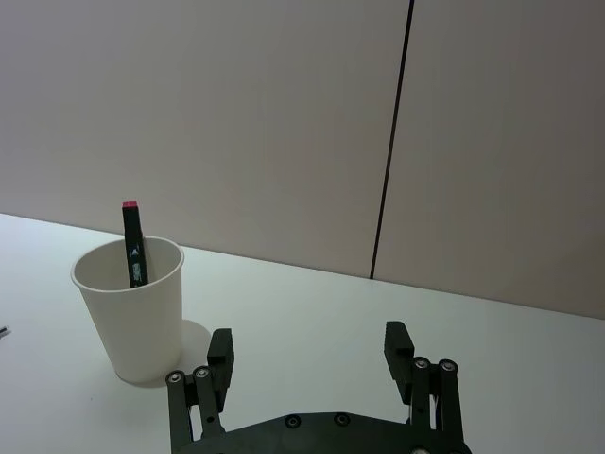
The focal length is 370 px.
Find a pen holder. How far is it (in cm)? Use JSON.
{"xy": [131, 308], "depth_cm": 29.0}
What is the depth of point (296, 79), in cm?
41.9
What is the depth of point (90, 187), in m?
0.564
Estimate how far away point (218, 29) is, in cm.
41.7
